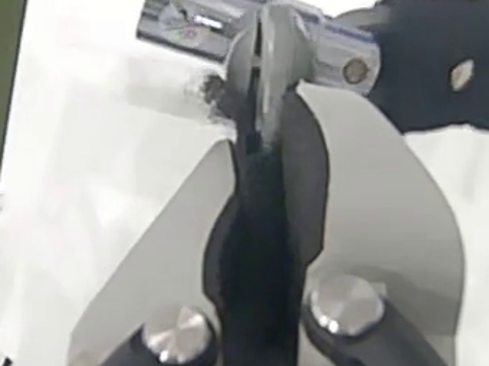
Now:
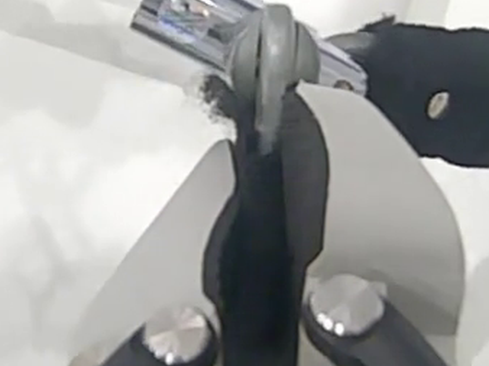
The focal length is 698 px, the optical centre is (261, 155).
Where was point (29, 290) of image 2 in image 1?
hidden
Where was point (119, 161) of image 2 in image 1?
hidden
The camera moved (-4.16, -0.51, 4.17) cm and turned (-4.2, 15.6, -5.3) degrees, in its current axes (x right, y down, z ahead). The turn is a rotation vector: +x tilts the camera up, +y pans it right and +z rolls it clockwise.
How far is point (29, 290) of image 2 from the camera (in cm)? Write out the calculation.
Same point in image 1: hidden, so can't triangulate
Depth ~ 32.0 cm
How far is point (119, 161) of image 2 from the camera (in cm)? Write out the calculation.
Same point in image 1: hidden, so can't triangulate
Depth ~ 30.3 cm
